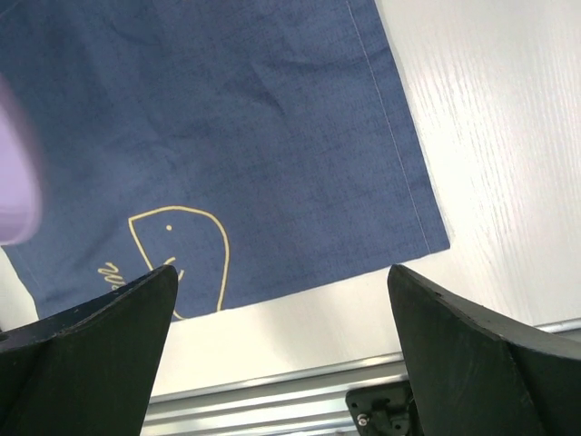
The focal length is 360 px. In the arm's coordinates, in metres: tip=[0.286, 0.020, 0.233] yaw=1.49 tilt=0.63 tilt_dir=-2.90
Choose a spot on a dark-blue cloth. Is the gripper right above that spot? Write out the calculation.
Dark-blue cloth: at (231, 141)
Where the gripper would land: (333, 182)
Error right in the image ≈ -0.106 m
Error up in the image ≈ 0.038 m
Image right, in the arm's axes = (cos(yaw), sin(yaw)) = (cos(1.49), sin(1.49)) = (0.081, 0.997)
Image up, in the arm's axes = (-sin(yaw), cos(yaw)) = (-0.997, 0.081)
Move = error right * image right + error up * image up = -0.106 * (0.081, 0.997) + 0.038 * (-0.997, 0.081) = (-0.046, -0.103) m
Target = tip + move = (0.286, 0.020) + (-0.046, -0.103) = (0.240, -0.083) m
Length of the move = sqrt((-0.046)^2 + (-0.103)^2) = 0.113 m
Lined up (within 0.02 m)? 0.113 >= 0.02, so no
